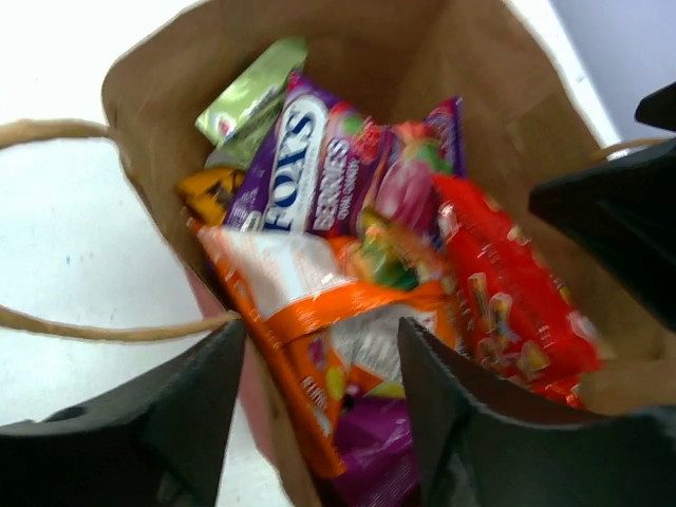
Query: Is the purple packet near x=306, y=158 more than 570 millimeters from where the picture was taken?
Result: no
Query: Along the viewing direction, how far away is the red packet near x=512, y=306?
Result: 188 millimeters
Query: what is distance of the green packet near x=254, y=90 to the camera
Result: 242 millimeters
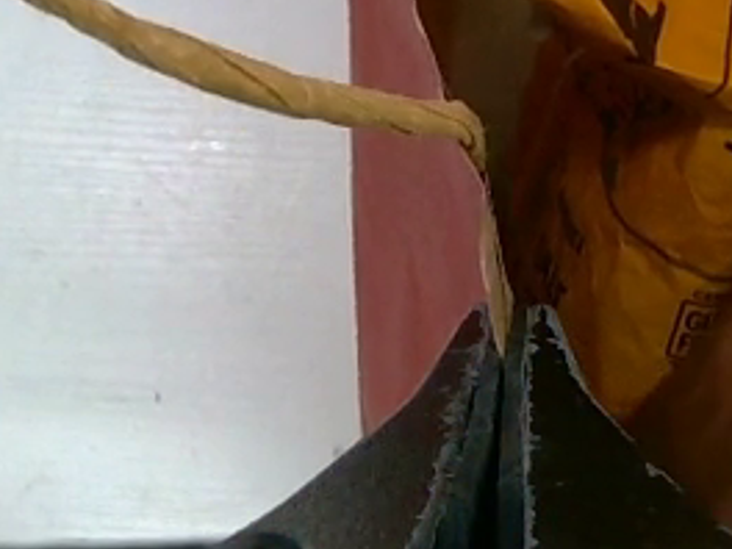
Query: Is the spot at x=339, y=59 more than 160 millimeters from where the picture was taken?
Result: yes
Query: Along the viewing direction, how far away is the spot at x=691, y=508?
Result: 78 millimeters
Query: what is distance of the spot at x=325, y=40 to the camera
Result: 382 millimeters
